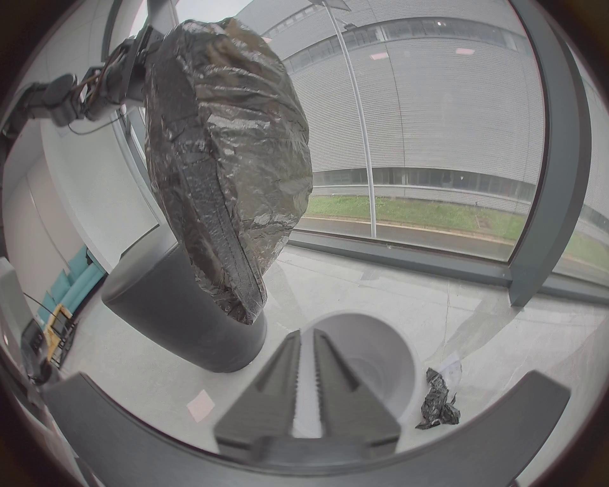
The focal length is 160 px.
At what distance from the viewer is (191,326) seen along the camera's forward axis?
0.964 feet

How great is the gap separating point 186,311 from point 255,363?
32.2cm

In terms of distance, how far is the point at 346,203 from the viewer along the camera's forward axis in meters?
0.686

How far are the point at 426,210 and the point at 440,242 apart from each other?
0.143 m

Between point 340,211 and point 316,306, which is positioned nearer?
point 316,306

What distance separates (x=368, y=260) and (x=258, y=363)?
57.5 cm

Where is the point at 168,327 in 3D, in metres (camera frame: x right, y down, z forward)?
(-0.282, 0.174, 0.259)

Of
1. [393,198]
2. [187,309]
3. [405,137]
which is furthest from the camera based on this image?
[393,198]

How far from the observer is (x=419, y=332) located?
400mm

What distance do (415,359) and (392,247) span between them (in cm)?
51.5

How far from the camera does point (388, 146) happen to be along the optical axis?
443 mm

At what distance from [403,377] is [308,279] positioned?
52.6cm

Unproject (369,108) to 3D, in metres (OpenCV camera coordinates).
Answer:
(0.201, -0.414, 0.391)

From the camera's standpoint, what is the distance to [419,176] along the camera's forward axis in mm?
456

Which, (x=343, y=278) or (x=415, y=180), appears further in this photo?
(x=343, y=278)

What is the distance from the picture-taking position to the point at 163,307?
0.801 ft

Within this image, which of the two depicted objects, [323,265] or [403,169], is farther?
[323,265]

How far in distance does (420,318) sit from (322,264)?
1.486 ft

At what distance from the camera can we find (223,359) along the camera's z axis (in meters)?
0.380

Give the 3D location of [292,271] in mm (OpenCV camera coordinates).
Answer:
(-55, 129, 766)

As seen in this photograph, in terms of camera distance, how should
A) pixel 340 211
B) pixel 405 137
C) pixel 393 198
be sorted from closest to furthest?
pixel 405 137 < pixel 393 198 < pixel 340 211

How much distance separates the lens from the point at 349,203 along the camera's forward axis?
676mm

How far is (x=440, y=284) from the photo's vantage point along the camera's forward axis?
483 mm
